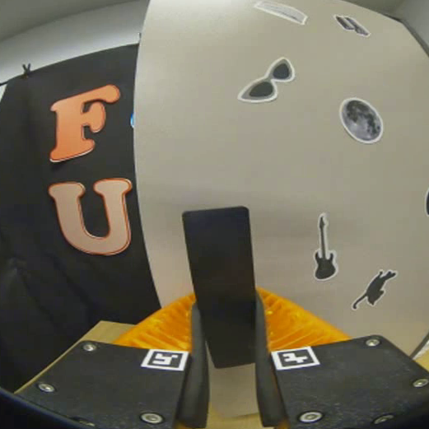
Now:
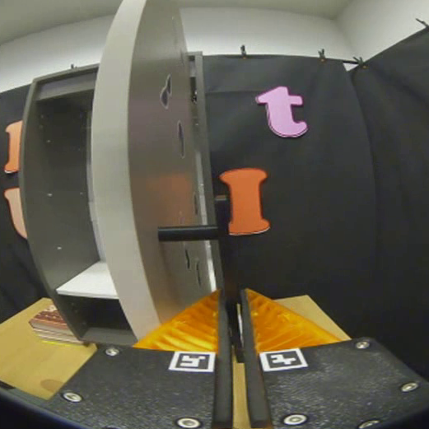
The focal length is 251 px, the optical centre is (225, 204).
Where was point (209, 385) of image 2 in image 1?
on the gripper
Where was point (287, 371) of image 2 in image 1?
on the gripper
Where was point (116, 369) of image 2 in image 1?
on the gripper
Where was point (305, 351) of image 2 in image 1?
on the gripper
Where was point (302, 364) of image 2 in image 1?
on the gripper
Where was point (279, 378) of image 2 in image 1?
on the gripper
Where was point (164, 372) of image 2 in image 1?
on the gripper
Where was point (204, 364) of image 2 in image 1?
on the gripper
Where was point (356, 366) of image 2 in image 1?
on the gripper
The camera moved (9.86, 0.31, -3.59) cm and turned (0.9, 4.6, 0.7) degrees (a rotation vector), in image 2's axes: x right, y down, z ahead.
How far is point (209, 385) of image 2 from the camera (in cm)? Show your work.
Match in image 1: it moves with the camera, so can't triangulate
Estimated depth ≈ 5.5 cm
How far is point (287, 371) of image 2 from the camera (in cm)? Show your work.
Match in image 1: it moves with the camera, so can't triangulate
Estimated depth ≈ 5.8 cm
